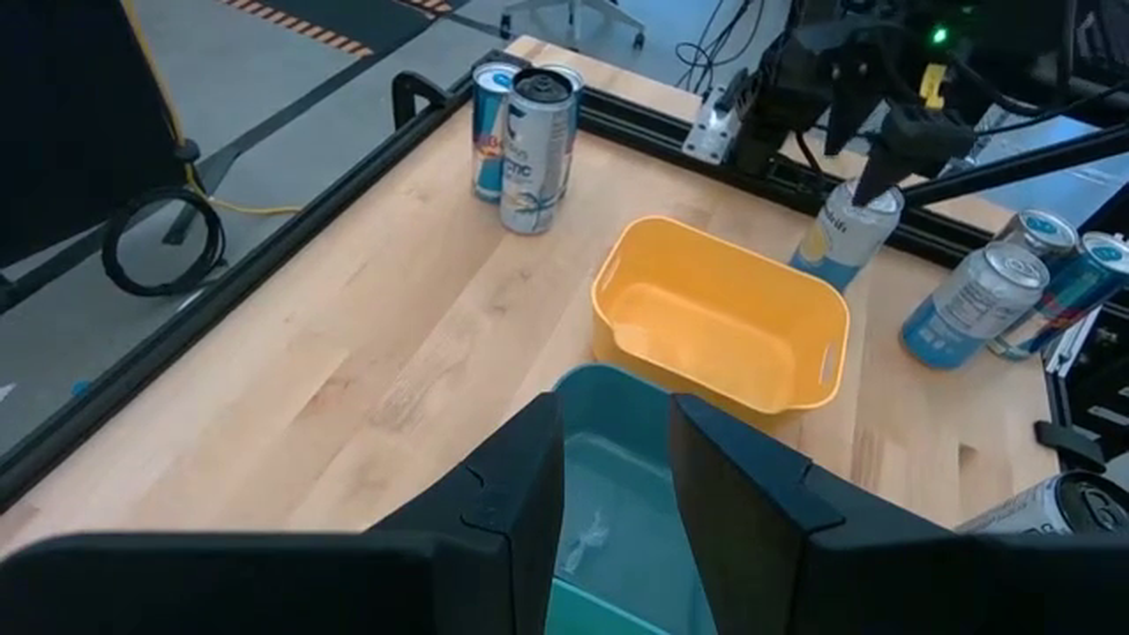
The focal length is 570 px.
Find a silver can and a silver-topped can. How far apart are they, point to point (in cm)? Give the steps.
Silver can: at (538, 112), depth ≈ 50.0 cm
Silver-topped can: at (990, 291), depth ≈ 50.1 cm
Gap across the image ≈ 42.9 cm
Depth gap = 50.1 − 50.0 = 0.1 cm
Distance = √(gap across the image² + depth gap²) = √(42.9² + 0.1²) = 42.9 cm
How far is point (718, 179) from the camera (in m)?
0.71
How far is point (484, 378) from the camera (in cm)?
48.9
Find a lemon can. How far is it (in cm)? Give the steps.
Location: (852, 228)
Edges: (820, 212), (877, 248)
Span in the image = √((877 − 820)² + (248 − 212)²) = 67 px
Physical span ≈ 6.5 cm
Depth = focal length × physical span ÷ span in the image = 570 × 6.5 ÷ 67 = 55.3 cm
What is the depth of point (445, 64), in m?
2.47
